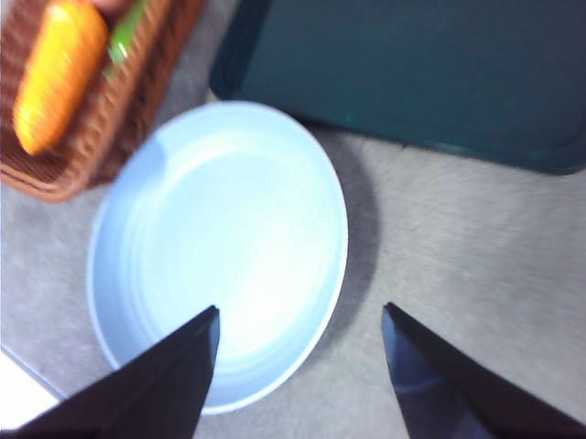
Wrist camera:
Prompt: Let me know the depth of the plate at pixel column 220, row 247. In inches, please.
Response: About 11.5in.

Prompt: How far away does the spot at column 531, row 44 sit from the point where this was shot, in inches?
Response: The spot at column 531, row 44 sits about 9.2in away.

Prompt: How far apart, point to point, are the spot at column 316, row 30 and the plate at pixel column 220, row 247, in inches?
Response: Close to 6.7in.

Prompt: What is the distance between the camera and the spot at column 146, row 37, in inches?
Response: 11.4in or so.

